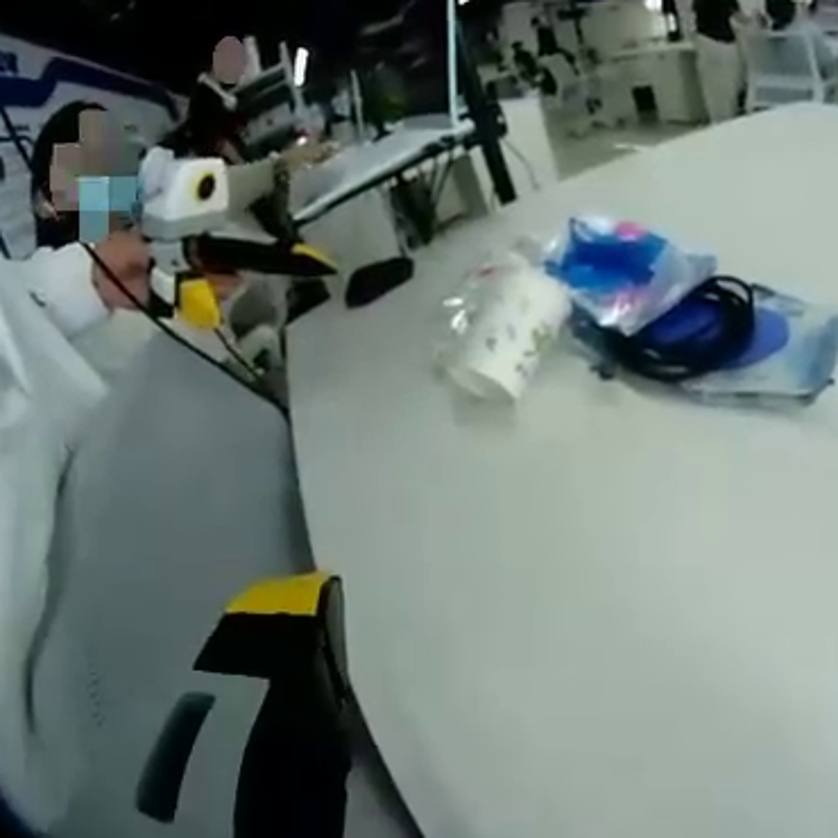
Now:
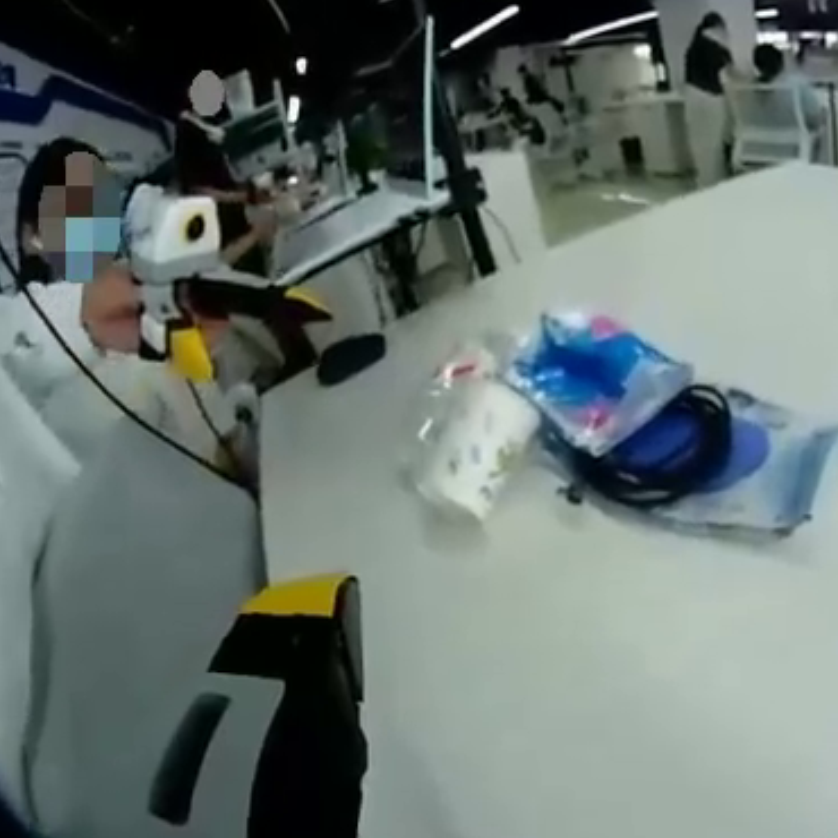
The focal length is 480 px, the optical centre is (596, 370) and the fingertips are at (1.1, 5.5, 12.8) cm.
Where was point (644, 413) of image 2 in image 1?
[672, 296]
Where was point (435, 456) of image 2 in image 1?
[471, 338]
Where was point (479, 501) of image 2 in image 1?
[513, 378]
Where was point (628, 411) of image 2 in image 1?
[656, 293]
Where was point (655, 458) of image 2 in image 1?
[682, 336]
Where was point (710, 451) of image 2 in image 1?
[734, 332]
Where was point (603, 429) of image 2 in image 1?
[633, 309]
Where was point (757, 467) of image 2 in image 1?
[778, 348]
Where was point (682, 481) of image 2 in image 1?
[709, 358]
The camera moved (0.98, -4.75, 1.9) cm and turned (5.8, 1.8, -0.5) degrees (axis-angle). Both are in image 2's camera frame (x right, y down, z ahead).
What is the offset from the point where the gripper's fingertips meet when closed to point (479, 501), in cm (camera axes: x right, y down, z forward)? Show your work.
Same point in image 1: (513, 378)
Lens distortion: too large to triangulate
Estimated depth ≈ 29.2 cm
Right of the camera ≈ -7.5 cm
Down from the camera ≈ 8.4 cm
From the fingertips = (right, down, depth) - fingertips = (-7.5, 8.4, 29.2) - (1.1, 5.5, 12.8) = (-8.6, 2.9, 16.4) cm
Would the fingertips close on that exact spot? no
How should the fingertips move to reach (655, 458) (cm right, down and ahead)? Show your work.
Same point in image 1: (682, 336)
Lens distortion: small
Without the rotation = (682, 336) rotated by (-5.8, -1.8, 0.5) degrees = (666, 385)
Parallax in y = 385 - 458 = -73 px
Pixels from centre = 385 - 370 = 15 px
Depth = (focal length × move down - pixels from centre × move ahead) / parallax = (480 × (-4.75) - 15 × 1.9) / (-73) = (-2280 - 28.5) / (-73) = -2308.5 / (-73) = 31.6 cm
Right of the camera = (x - centre x) × depth / focal length = (655 - 596) × 31.6 / 480 = 3.9 cm
Down from the camera = (y - centre y) × depth / focal length = (458 - 370) × 31.6 / 480 = 5.8 cm
From the fingertips = (right, down, depth) - fingertips = (3.9, 5.8, 31.6) - (1.1, 5.5, 12.8) = (2.8, 0.3, 18.8) cm
Would the fingertips close on that exact spot? no
